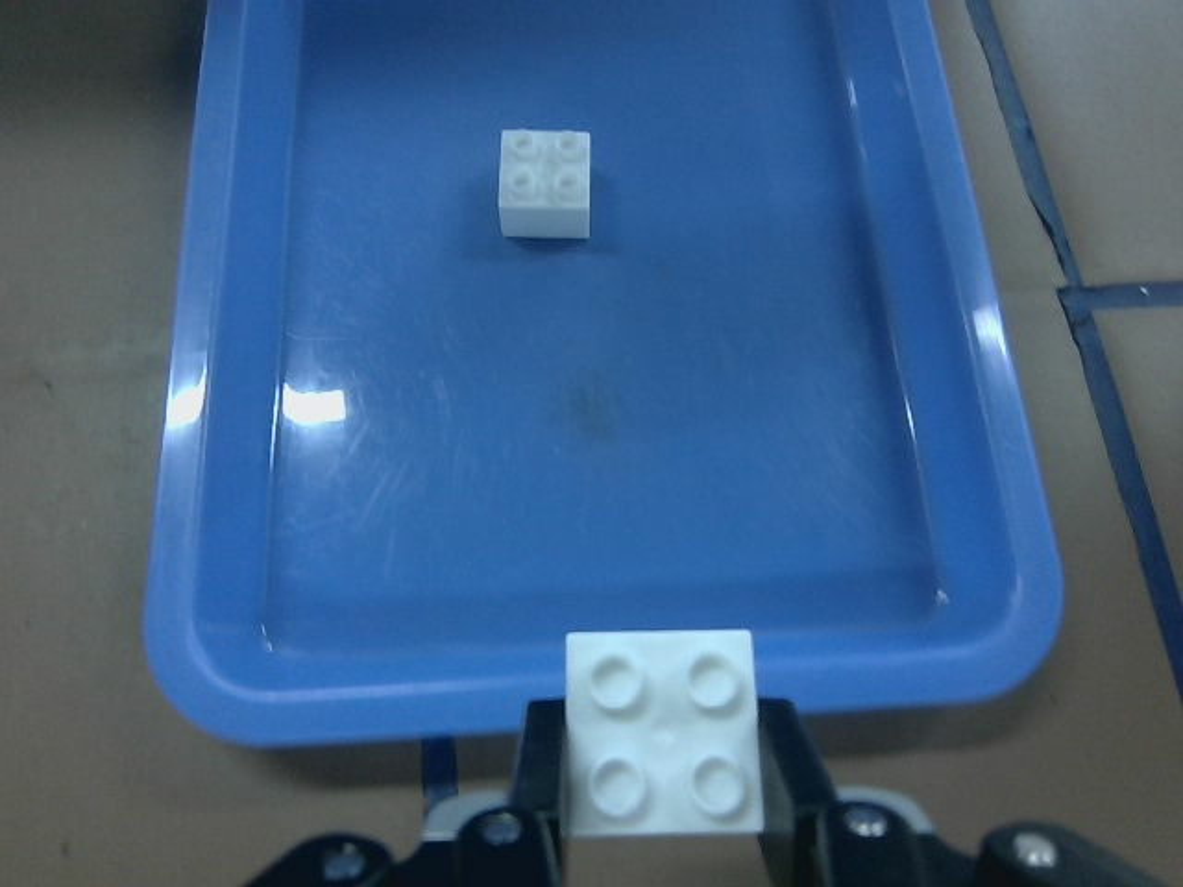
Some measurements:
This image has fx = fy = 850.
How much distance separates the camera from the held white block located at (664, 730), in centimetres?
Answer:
Around 14.0 cm.
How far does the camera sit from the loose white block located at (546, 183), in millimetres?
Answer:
About 301 mm.
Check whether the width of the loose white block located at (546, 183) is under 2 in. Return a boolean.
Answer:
True
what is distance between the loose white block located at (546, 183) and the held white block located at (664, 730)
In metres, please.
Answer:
That's roughly 0.214 m.
